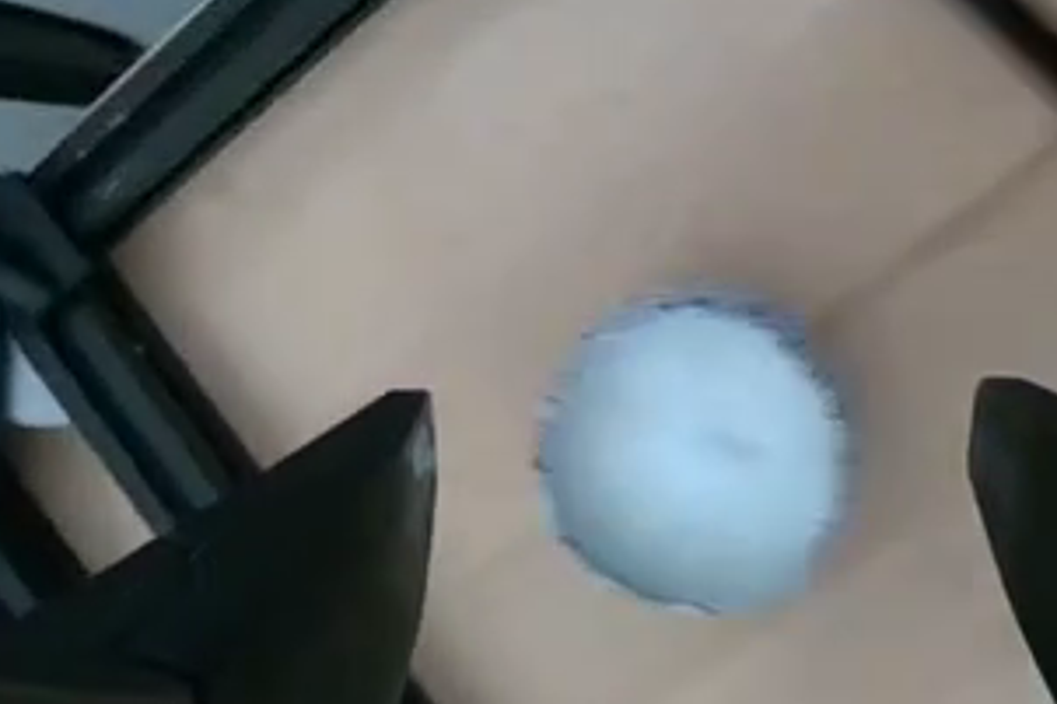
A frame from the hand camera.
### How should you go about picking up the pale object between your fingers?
Centre your fingers on either side of it and close them gently until it is held.

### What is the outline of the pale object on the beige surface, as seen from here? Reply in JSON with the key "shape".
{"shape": "round"}

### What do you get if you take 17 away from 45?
Taking 17 away from 45 leaves 28.

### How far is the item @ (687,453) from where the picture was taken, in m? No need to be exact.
about 0.21 m

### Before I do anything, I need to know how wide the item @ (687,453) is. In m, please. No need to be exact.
about 0.06 m

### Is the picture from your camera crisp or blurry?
It is rather blurry, with fine details smeared.

